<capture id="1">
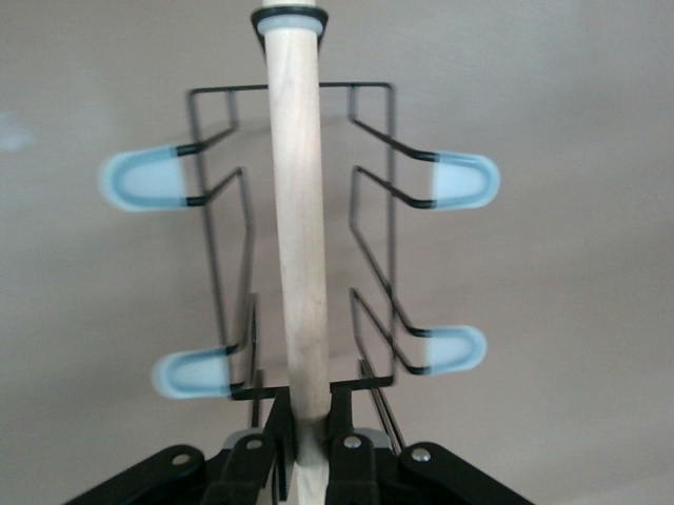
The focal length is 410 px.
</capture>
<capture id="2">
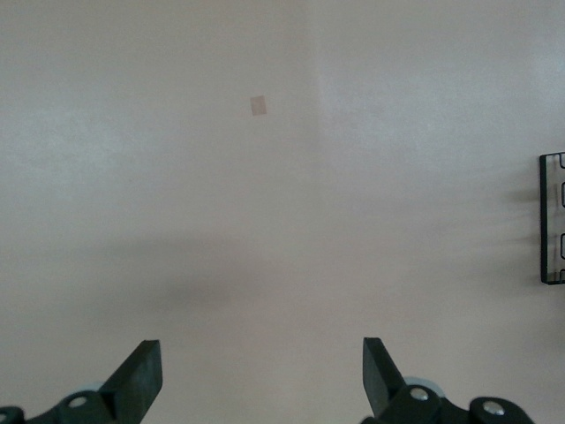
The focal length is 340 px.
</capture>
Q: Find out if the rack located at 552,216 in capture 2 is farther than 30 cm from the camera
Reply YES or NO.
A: YES.
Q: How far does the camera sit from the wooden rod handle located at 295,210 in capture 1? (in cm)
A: The wooden rod handle located at 295,210 in capture 1 sits about 11.7 cm away.
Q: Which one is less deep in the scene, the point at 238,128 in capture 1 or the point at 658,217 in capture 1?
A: The point at 238,128 in capture 1.
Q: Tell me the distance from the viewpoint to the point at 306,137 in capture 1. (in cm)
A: 11.3 cm, roughly.
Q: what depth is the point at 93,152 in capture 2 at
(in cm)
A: 57.7 cm or so.
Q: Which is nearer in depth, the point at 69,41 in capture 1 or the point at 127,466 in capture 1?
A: The point at 69,41 in capture 1 is the nearer one.
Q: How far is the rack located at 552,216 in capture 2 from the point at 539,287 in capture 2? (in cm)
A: About 12.7 cm apart.
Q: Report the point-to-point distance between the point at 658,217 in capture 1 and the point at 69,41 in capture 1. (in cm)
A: 58.1 cm or so.
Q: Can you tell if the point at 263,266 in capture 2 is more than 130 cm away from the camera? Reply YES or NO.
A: NO.
